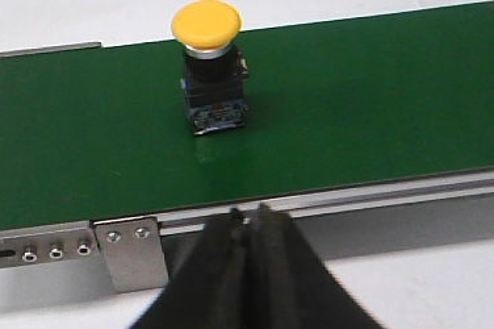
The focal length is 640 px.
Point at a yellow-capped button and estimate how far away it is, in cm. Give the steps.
Position in the image: (204, 25)
Opposite edges: (172, 25), (241, 25)
Size in pixels = 241 - 172 = 69 px
Physical size ≈ 3.8 cm
Distance = focal length * physical size / size in pixels = 640 * 3.8 / 69 = 35.2 cm
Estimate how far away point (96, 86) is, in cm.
42.4
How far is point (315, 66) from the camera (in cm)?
42.9
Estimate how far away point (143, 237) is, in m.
0.357
